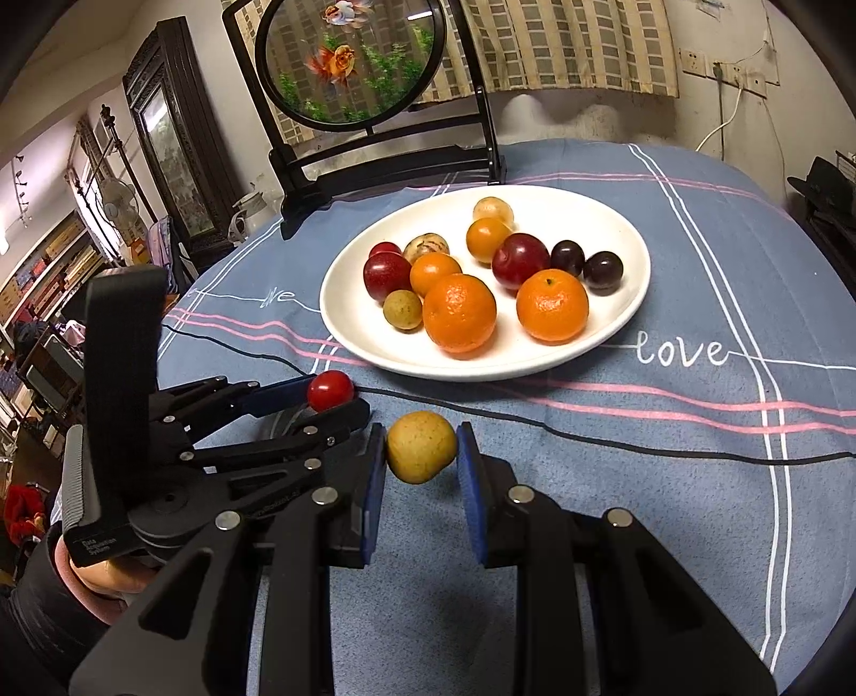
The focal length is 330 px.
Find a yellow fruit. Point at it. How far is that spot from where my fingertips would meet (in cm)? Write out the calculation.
Where the fingertips would meet: at (426, 440), depth ~ 12.9 cm
Yellow fruit: at (421, 446), depth ~ 11.1 cm
Ahead = object depth - fingertip depth = 11.1 - 12.9 = -1.8 cm
Right of the fingertips ~ -0.2 cm
Down from the fingertips ~ -0.3 cm
Total distance = sqrt(ahead**2 + right**2 + down**2) = sqrt((-1.8)**2 + (-0.2)**2 + (-0.3)**2) = 1.8 cm
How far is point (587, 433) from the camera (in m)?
0.149
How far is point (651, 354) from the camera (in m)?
0.163
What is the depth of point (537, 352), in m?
0.184
